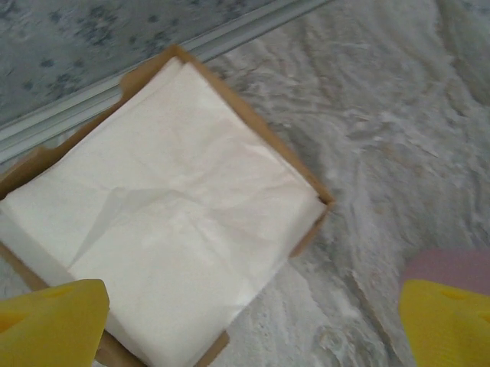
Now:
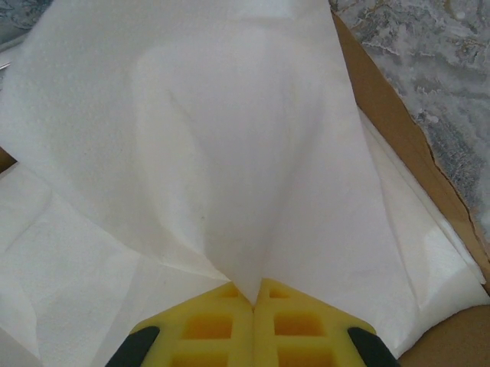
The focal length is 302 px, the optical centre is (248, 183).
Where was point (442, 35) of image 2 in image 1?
[283, 85]
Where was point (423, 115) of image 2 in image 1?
[281, 124]
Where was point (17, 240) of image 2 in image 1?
[58, 200]
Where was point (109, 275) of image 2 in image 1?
[113, 214]
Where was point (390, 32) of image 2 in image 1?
[256, 85]
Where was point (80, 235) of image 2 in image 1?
[95, 194]
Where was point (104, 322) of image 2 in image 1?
[111, 239]
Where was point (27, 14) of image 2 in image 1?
[49, 94]
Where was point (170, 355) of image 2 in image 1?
on the gripper
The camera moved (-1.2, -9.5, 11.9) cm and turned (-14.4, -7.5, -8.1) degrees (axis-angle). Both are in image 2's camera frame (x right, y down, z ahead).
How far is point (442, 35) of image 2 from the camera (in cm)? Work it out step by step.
Match in image 1: (283, 85)
Lens distortion: small
Without the rotation = (283, 85) rotated by (14.4, 7.5, 8.1) degrees = (353, -3)
Disparity in x = 353 - 442 = -89 px
Pixels from centre = 353 - 248 = 105 px
Depth = (focal length * move right - pixels from centre * move ahead) / disparity = (302 * (-1.2) - 105 * 11.9) / (-89) = (-362.4 - 1249.5) / (-89) = -1611.9 / (-89) = 18.1 cm
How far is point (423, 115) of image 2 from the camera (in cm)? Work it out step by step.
Match in image 1: (281, 124)
Lens distortion: small
Without the rotation = (281, 124) rotated by (14.4, 7.5, 8.1) degrees = (341, 46)
Disparity in x = 341 - 423 = -82 px
Pixels from centre = 341 - 248 = 93 px
Depth = (focal length * move right - pixels from centre * move ahead) / disparity = (302 * (-1.2) - 93 * 11.9) / (-82) = (-362.4 - 1106.7) / (-82) = -1469.1 / (-82) = 17.9 cm
